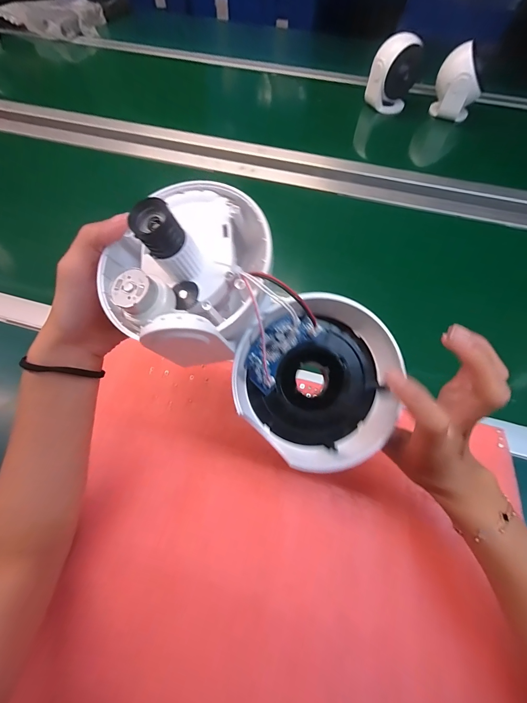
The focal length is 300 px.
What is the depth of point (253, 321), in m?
0.174
